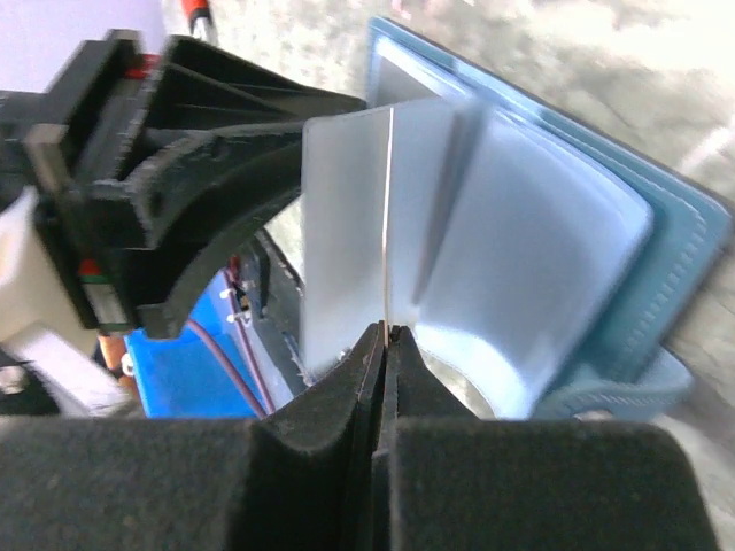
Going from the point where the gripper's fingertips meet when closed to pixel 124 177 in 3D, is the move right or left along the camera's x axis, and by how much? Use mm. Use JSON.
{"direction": "left", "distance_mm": 73}

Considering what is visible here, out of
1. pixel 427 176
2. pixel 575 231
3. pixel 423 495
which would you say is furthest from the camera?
pixel 427 176

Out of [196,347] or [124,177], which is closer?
[124,177]

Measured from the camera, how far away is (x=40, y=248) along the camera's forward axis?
0.468 feet

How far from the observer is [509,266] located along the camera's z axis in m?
0.150

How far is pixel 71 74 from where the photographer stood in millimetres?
165

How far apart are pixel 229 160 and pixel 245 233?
0.122 feet

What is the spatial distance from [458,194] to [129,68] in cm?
13.2

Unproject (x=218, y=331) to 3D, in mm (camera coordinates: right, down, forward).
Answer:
(-185, 70, 643)

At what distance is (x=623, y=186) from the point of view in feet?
0.379

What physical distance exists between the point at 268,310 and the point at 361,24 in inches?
11.26

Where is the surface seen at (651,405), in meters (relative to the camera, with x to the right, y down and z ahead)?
(0.073, 0.034, 0.122)

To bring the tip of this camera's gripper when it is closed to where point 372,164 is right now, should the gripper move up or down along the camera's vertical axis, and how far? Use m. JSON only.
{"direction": "up", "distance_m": 0.052}

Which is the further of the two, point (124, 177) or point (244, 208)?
point (244, 208)

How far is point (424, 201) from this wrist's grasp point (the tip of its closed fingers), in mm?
47

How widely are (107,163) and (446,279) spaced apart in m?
0.111

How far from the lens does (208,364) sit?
609mm

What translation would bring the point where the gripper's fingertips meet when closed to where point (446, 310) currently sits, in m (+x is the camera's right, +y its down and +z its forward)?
(0.022, -0.005, 0.033)

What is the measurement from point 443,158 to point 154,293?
106 mm

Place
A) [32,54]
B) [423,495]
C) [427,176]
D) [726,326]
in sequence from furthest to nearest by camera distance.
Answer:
[32,54]
[427,176]
[726,326]
[423,495]

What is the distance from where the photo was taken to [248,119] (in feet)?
0.637

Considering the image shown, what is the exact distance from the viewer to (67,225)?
0.477 feet

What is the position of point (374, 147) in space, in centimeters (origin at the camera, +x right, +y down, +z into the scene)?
(0.3, -3.9, 15.1)

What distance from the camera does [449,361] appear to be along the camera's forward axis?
0.185 m

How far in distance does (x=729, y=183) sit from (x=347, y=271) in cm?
11.5

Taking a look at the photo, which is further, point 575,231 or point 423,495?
point 575,231

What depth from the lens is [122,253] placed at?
0.156m
